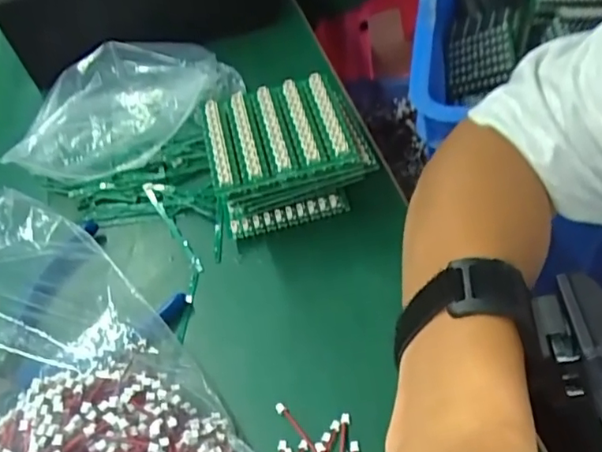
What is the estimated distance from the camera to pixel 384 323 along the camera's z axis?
0.358 metres

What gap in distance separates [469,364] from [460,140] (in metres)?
0.176

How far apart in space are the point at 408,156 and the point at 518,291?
2.065 feet

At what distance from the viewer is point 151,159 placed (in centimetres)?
44.1

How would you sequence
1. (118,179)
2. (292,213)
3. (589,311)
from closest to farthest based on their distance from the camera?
(589,311) → (292,213) → (118,179)

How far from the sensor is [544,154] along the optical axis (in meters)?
0.306

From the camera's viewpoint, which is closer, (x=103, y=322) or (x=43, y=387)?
(x=43, y=387)

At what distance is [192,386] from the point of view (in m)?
0.313

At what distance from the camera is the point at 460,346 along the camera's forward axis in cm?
21.5

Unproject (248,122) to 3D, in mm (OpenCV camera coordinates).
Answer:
(-34, -67, 375)

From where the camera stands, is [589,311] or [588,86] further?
[588,86]

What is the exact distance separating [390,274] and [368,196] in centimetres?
5.5

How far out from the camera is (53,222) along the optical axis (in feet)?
1.190

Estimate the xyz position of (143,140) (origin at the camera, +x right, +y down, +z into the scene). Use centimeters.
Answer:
(-12.2, -6.6, 44.8)

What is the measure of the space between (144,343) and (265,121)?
15.9cm

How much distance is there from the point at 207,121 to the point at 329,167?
90mm

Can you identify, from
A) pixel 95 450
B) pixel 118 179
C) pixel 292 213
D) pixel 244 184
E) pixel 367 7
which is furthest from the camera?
pixel 367 7

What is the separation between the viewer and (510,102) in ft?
1.080

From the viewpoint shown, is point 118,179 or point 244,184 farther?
point 118,179

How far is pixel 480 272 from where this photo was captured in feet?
0.807

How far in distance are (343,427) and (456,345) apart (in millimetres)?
110

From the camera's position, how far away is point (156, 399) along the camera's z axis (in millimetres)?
300

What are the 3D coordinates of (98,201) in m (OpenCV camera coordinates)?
(-0.153, -0.018, 0.437)
